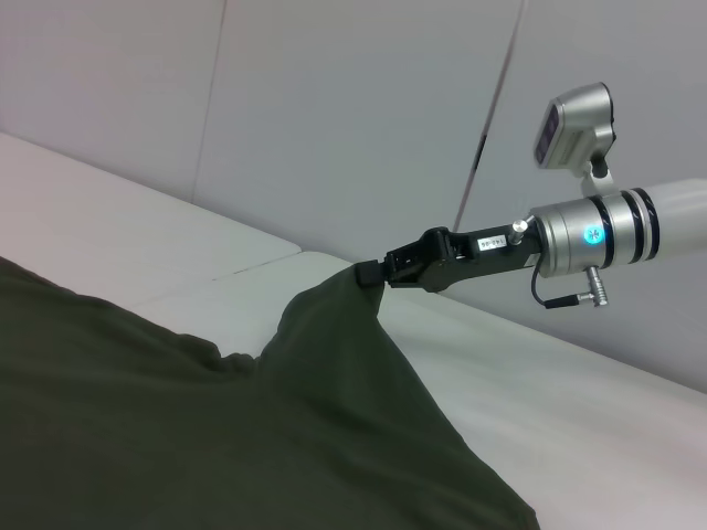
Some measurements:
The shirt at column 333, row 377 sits 50 cm from the camera.
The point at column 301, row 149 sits 89 cm from the camera.
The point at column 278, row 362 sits 52 cm from the camera.
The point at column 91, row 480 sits 36 cm from the camera.
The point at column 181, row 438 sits 41 cm from the camera.
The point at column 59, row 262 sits 64 cm from the camera.
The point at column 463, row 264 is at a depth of 53 cm.
